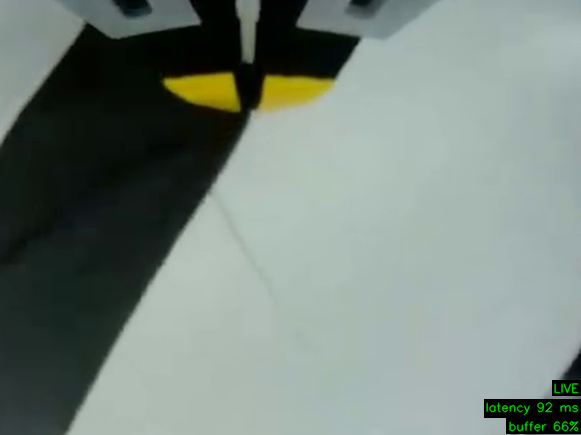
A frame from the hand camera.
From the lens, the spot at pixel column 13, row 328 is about 107mm away.
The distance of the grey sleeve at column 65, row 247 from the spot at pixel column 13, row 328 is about 63mm.
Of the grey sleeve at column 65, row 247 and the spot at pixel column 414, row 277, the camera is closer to the grey sleeve at column 65, row 247.
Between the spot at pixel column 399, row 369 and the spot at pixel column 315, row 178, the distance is 164mm.
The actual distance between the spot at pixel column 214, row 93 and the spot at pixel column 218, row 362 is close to 135mm.
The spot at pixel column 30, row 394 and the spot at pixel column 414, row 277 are 255mm apart.
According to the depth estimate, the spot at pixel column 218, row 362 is 154mm from the camera.
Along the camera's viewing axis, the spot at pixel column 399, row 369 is 209mm out.
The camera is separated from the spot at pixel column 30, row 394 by 118mm.
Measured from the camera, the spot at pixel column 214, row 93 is 92mm away.
